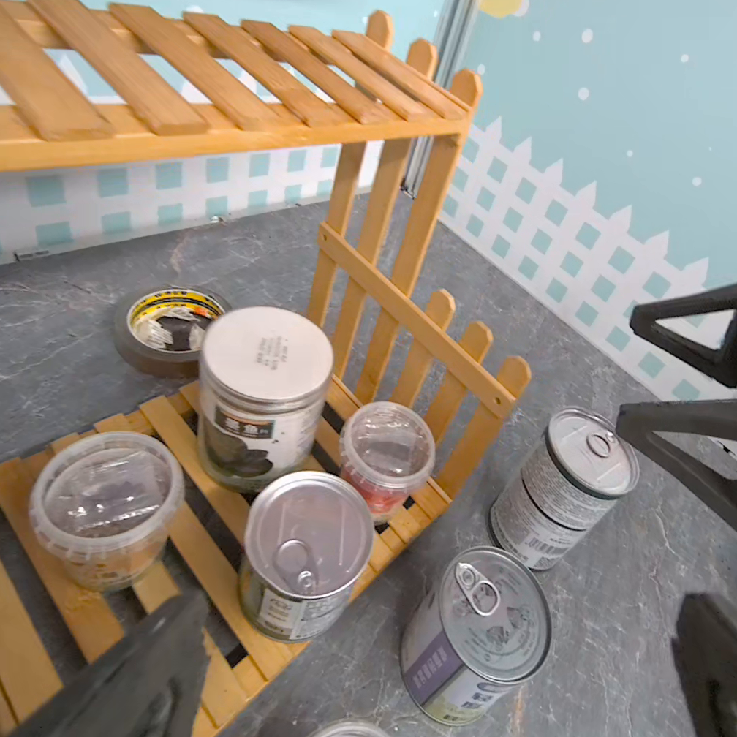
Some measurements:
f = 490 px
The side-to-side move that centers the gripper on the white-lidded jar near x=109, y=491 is 178mm left.
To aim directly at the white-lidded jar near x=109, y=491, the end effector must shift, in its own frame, down.
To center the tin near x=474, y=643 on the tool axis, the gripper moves 23mm right and 180mm down.
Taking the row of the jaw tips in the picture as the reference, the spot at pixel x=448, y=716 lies below it.
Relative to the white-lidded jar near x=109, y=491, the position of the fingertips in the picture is lower.
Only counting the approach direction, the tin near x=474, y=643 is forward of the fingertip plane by 117mm.
